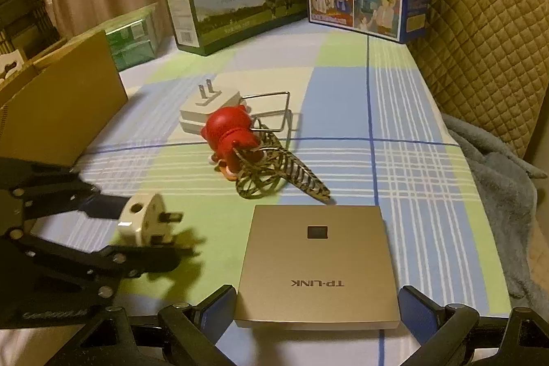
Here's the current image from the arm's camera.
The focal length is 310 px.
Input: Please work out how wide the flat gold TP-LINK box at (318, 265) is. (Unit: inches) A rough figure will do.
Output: approx. 3 in
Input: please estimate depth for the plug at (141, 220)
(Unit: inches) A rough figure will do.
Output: approx. 6 in
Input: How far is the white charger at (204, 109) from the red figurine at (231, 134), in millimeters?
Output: approx. 76 mm
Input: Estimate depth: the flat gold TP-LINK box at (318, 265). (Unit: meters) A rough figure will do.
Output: approx. 0.15 m
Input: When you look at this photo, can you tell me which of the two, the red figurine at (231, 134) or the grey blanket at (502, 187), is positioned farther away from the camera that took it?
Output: the grey blanket
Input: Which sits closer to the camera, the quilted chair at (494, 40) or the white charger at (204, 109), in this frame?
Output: the white charger
